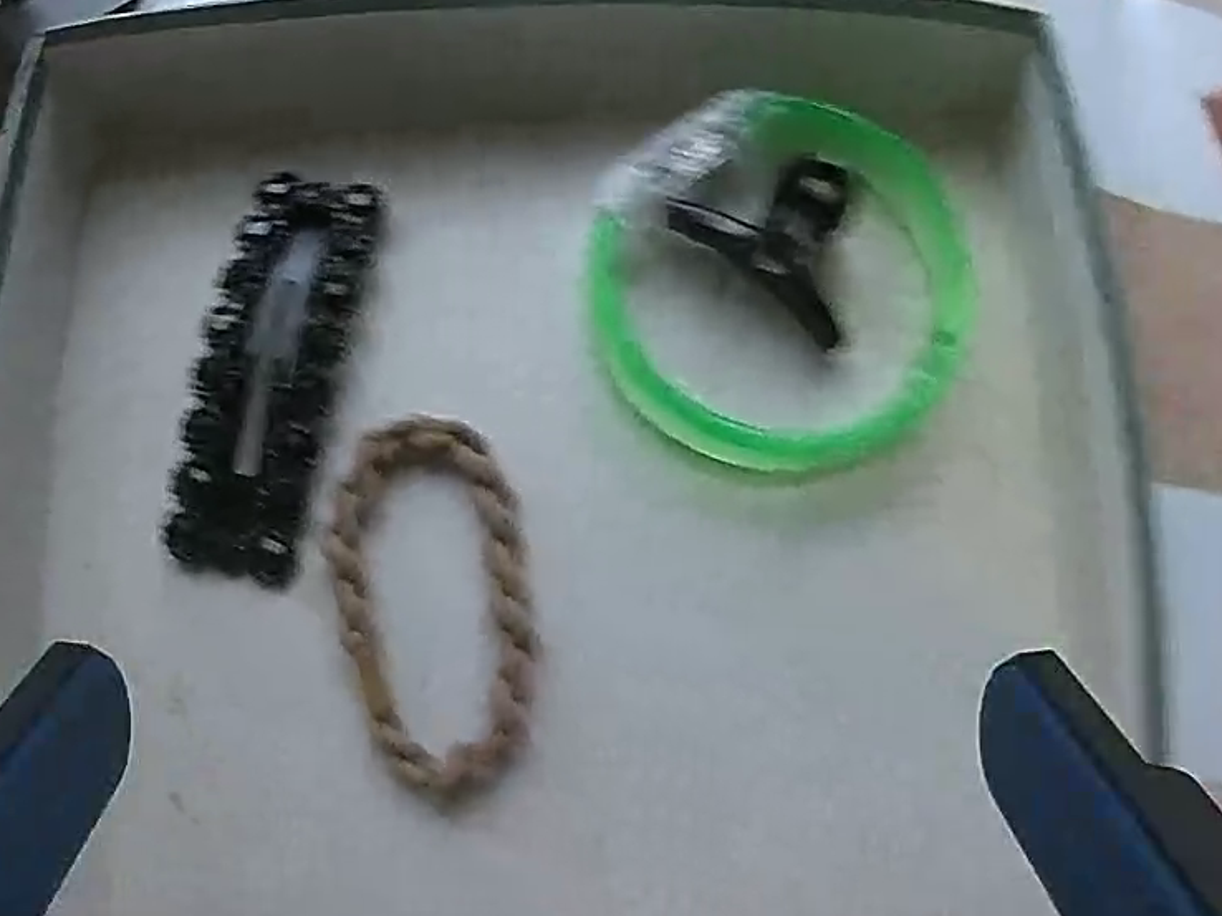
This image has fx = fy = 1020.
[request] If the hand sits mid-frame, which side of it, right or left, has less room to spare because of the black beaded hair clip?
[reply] Left.
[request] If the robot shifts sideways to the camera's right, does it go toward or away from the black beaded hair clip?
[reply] Away from.
